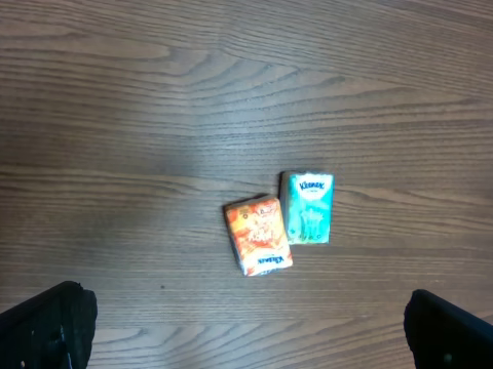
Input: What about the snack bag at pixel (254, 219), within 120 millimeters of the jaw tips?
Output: No.
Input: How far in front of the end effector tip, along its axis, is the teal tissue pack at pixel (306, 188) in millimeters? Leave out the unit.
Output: 229
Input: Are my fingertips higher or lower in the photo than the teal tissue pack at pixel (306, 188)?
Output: Lower.
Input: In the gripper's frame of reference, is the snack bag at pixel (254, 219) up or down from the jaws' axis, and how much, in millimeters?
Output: 101 down
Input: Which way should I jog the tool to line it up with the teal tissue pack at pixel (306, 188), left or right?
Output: right
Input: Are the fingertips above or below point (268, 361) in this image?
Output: Above.
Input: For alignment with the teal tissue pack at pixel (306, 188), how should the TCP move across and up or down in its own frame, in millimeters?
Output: 59 right, 78 down
